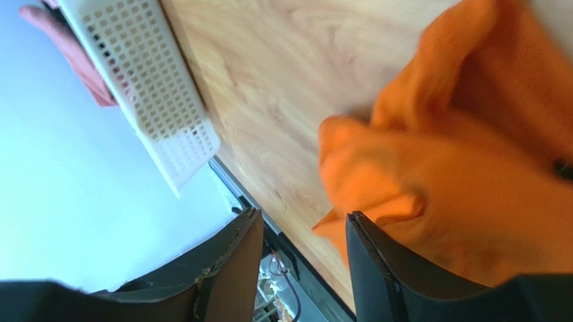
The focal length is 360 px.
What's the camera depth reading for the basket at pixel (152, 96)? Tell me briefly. I'd say 50.0 cm.
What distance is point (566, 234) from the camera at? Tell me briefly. Depth: 9.9 cm.
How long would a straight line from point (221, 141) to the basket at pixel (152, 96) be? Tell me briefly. ~15.1 cm
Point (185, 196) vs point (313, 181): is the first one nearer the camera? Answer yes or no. no
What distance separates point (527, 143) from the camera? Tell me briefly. Roughly 11.4 cm.
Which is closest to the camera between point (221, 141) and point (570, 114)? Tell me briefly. Point (570, 114) is closer to the camera.
